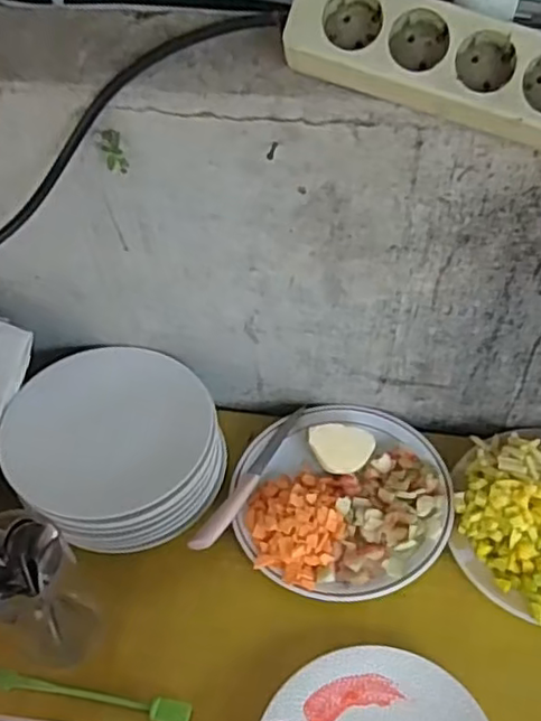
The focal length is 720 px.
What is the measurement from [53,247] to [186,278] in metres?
0.125

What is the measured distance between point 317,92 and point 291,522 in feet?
1.246

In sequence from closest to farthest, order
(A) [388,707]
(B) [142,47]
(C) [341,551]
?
(B) [142,47] < (A) [388,707] < (C) [341,551]

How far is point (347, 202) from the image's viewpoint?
583 mm

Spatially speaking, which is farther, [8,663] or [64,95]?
[8,663]

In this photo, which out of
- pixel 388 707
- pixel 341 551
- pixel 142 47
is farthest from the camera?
pixel 341 551

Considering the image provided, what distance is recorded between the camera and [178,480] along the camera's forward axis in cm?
70.0

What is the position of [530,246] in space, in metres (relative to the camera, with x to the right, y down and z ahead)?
(0.214, -0.092, 0.591)

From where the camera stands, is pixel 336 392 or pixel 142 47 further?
pixel 336 392

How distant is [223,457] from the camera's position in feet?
2.392

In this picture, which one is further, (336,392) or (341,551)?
(336,392)

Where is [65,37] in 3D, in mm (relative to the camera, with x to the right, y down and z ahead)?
(-146, -229, 539)

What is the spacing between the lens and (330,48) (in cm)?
47.4

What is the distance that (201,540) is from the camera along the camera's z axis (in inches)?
27.19

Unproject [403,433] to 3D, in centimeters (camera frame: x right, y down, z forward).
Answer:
(14.6, 8.1, 77.1)

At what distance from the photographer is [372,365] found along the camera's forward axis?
74.6 cm

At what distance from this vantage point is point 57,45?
21.30 inches

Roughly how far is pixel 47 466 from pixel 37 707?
21.8cm

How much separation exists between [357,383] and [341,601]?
0.764 ft

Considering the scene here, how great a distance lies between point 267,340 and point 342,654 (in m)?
0.313

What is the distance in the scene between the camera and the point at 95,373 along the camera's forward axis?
730mm

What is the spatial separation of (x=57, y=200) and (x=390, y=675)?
49.9cm

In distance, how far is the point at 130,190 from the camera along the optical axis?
0.604 m
